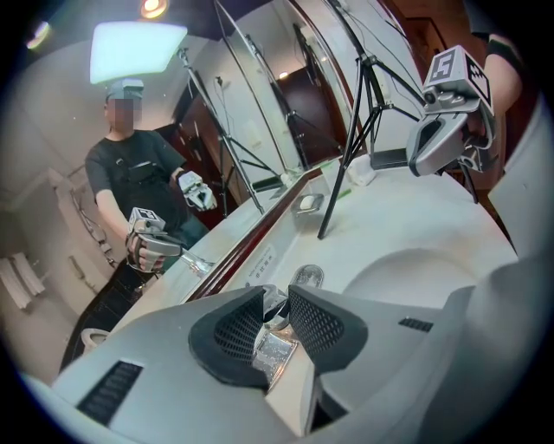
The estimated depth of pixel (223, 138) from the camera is 511 mm.
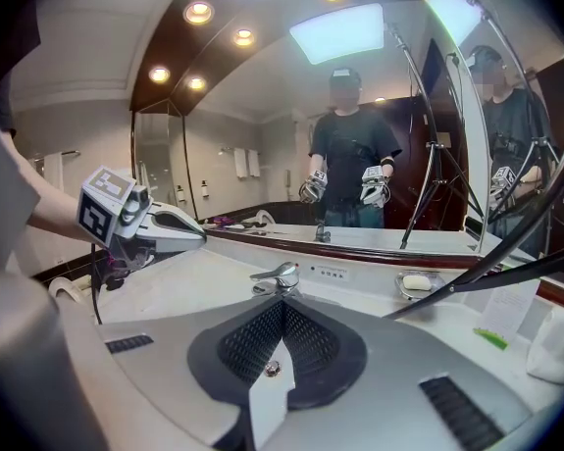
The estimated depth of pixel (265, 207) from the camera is 2104 mm.
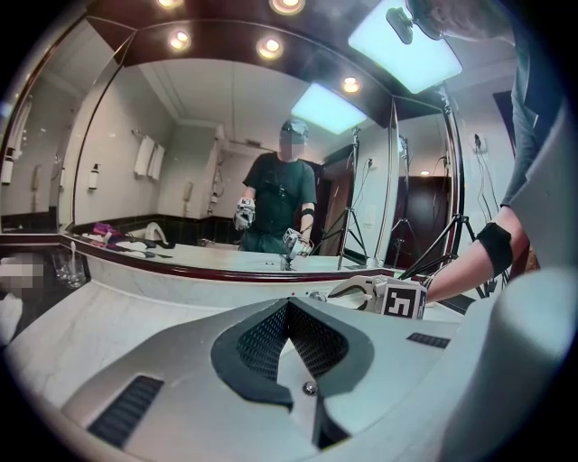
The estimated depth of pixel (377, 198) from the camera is 930 mm.
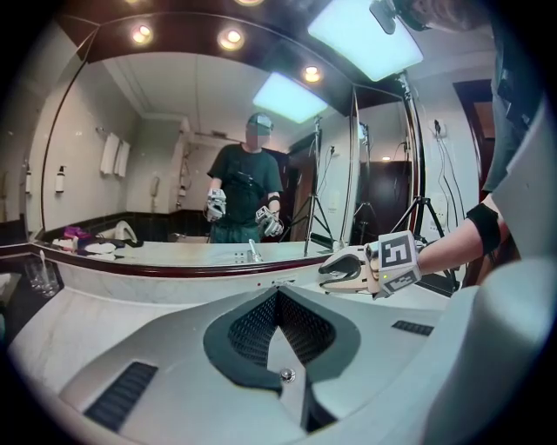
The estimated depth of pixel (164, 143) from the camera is 1150 mm.
